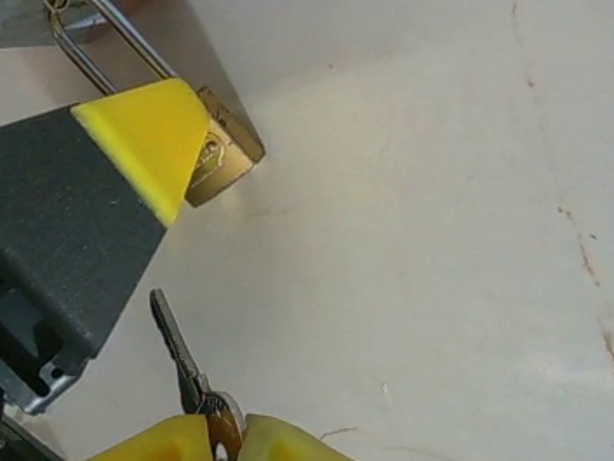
Question: Say which is nearer to the lens: the spot at 602,314 or the spot at 373,124. Tell me briefly.
Answer: That's the spot at 602,314.

Question: From this vantage point, how far off is the spot at 460,200? Round it. Tell me briefly.
Answer: It's about 6 inches away.

Question: Work out how far the spot at 293,159 is from the camera's viewpoint. Round it. Tell me briefly.
Answer: It's 7 inches away.

Question: Quick one: depth of the spot at 531,221? Round it. Tell me briefly.
Answer: 5 inches, roughly.

